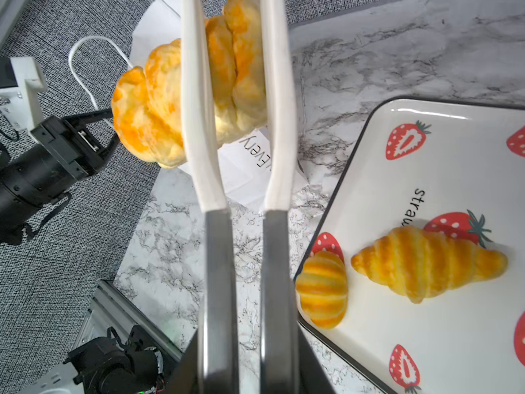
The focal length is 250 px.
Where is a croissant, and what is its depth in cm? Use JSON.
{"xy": [419, 262], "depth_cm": 27.0}
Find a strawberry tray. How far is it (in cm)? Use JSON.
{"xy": [499, 176], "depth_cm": 29.6}
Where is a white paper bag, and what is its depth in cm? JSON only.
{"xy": [246, 155], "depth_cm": 32.4}
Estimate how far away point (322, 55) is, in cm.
51.9
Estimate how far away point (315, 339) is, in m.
0.349
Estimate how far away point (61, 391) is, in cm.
33.4
